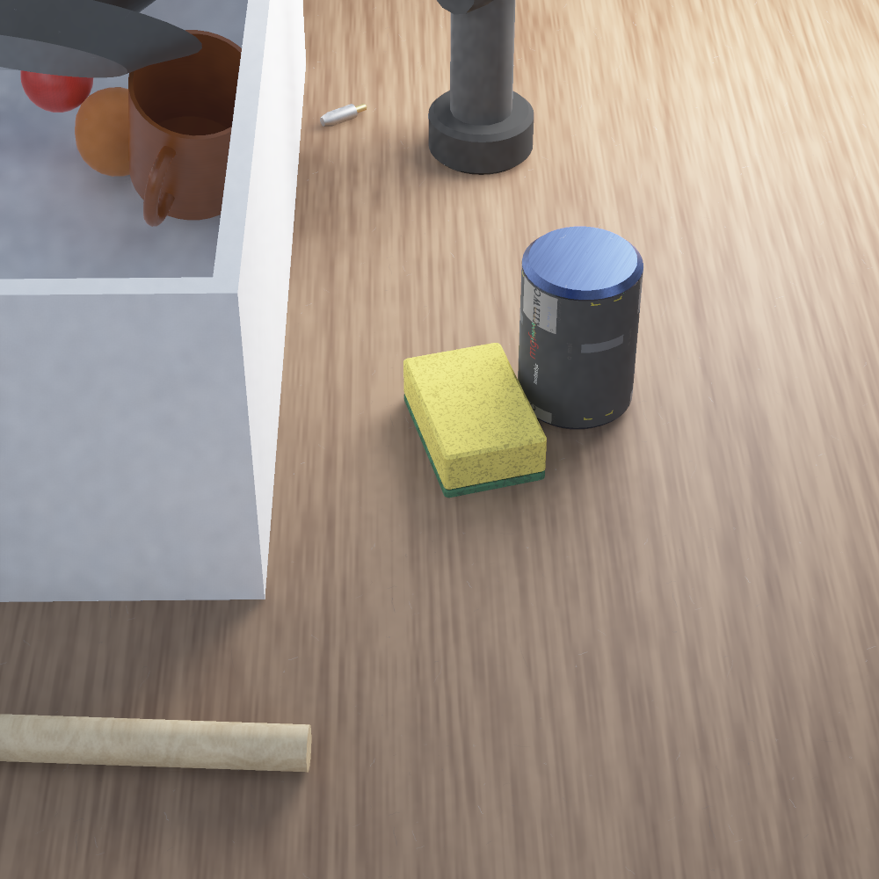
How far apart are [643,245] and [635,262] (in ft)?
0.671

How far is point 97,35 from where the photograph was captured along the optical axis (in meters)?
1.133

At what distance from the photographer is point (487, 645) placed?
1.065m

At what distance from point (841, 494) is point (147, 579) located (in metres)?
0.421

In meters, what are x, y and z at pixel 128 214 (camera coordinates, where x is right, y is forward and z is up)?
(-0.225, 1.376, 0.163)

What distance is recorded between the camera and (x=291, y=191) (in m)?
1.352

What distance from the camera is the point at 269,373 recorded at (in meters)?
1.140

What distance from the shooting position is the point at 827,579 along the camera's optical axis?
110.4cm

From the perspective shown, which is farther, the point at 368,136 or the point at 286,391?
the point at 368,136

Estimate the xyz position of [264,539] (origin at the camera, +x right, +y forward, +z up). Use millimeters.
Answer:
(-101, 1091, -57)

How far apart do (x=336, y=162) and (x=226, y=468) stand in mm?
467

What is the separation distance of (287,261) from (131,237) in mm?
125

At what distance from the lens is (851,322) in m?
1.285

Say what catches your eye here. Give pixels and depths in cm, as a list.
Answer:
- sponge (474, 419): 115.8 cm
- plug (341, 114): 146.5 cm

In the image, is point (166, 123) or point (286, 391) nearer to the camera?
point (286, 391)

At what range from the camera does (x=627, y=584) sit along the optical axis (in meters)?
1.101

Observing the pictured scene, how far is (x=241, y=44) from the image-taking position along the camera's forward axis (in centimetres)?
151.5

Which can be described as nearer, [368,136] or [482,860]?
[482,860]
